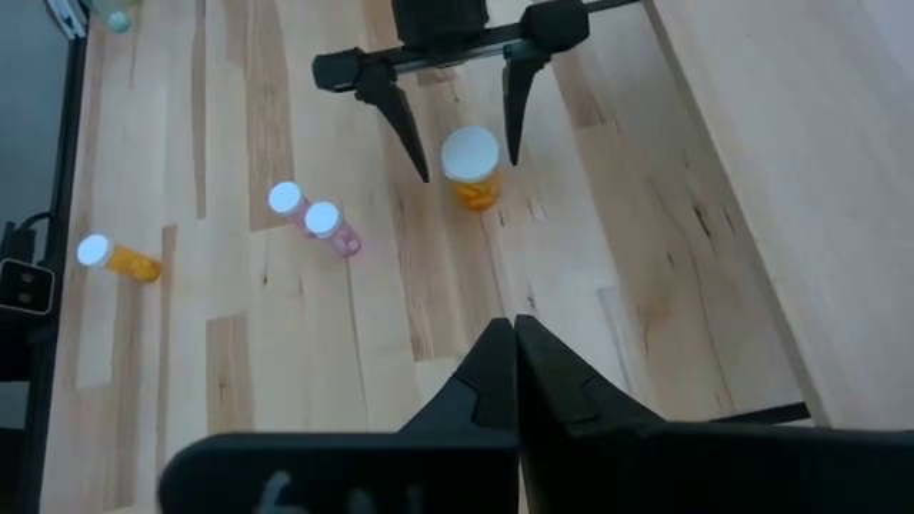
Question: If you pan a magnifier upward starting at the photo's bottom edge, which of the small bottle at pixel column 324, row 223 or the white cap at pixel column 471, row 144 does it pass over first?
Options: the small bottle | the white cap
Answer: the small bottle

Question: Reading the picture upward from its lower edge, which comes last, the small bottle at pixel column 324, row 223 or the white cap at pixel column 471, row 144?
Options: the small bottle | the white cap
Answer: the white cap

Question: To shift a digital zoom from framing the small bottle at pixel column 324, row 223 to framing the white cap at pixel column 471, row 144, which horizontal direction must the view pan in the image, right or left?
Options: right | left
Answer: right

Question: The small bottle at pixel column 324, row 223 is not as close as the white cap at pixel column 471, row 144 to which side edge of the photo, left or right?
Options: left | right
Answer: right

